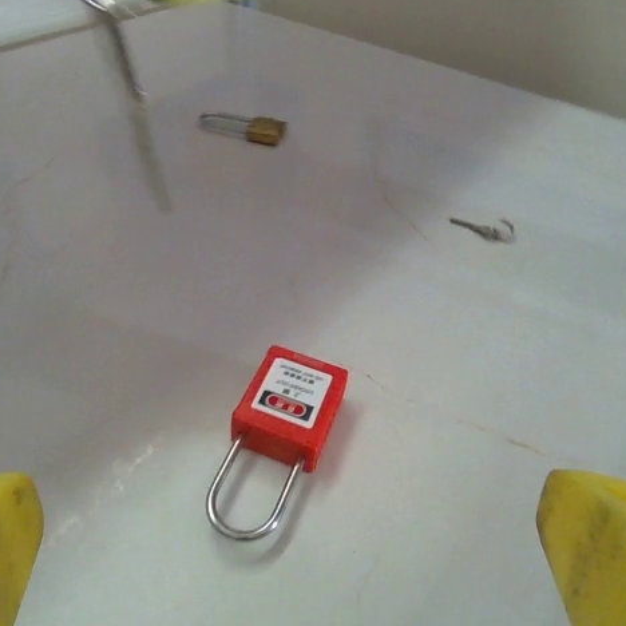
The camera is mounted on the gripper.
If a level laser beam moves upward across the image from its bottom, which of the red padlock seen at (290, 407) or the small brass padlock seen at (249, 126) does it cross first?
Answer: the red padlock
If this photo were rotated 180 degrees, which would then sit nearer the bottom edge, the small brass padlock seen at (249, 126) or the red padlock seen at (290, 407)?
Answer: the small brass padlock
